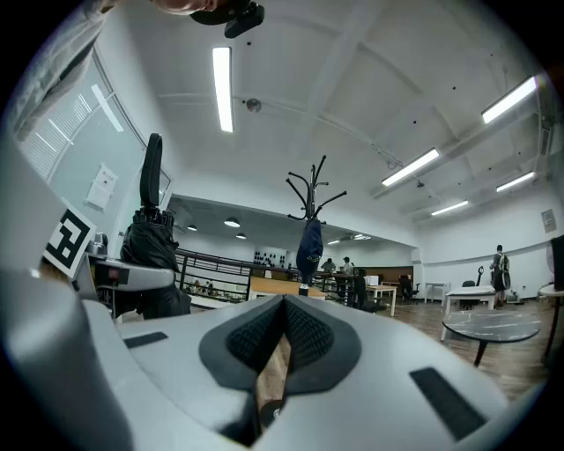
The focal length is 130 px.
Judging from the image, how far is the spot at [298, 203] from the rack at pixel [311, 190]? 2.5 metres
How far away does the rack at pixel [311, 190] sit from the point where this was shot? 0.8 metres
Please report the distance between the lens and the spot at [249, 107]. 1.4 metres
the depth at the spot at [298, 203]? 3.3 metres
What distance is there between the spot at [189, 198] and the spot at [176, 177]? 0.7 metres
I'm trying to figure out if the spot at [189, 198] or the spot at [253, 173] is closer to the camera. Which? the spot at [189, 198]
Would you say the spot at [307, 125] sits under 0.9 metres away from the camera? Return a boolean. false
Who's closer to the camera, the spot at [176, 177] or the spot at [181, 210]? the spot at [176, 177]
